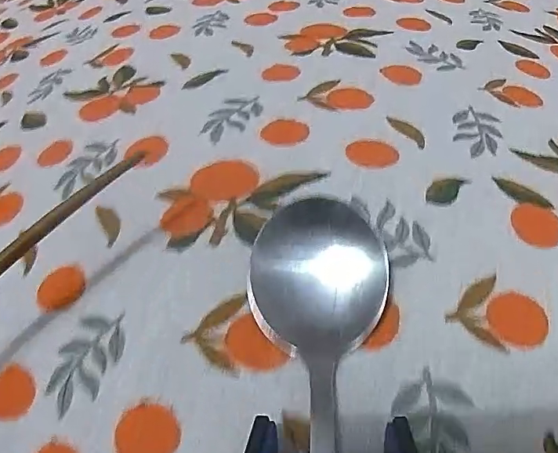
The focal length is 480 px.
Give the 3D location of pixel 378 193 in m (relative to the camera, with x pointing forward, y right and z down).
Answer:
(0.180, 0.037, -0.013)

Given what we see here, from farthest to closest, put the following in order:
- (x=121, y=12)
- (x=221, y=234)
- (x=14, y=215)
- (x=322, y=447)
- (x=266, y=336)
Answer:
(x=121, y=12), (x=14, y=215), (x=221, y=234), (x=266, y=336), (x=322, y=447)

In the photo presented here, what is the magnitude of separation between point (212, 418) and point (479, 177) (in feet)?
0.448

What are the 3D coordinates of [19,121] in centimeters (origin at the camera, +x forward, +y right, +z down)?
(24.9, -15.1, -6.7)

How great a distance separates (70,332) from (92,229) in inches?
1.82

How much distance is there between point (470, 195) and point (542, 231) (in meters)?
0.031

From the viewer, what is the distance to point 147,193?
0.631 feet

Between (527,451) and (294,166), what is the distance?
135 millimetres

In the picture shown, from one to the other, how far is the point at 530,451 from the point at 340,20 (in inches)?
10.33

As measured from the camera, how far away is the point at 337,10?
296 millimetres

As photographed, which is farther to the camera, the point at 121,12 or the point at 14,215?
the point at 121,12

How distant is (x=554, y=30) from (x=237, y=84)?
22.4 cm

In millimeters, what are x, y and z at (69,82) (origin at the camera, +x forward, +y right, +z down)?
(270, -129, -92)

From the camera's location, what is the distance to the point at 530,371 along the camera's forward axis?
0.419 ft

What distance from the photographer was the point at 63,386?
0.139 m

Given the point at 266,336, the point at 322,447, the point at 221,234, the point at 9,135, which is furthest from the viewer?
the point at 9,135

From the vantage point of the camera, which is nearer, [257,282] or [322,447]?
[322,447]

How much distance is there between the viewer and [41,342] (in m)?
0.151

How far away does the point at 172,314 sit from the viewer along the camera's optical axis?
0.503ft

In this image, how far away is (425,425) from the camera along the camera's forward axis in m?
0.121

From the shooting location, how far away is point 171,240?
175 millimetres

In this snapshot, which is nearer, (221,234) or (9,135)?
(221,234)

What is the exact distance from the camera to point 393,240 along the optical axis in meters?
0.165
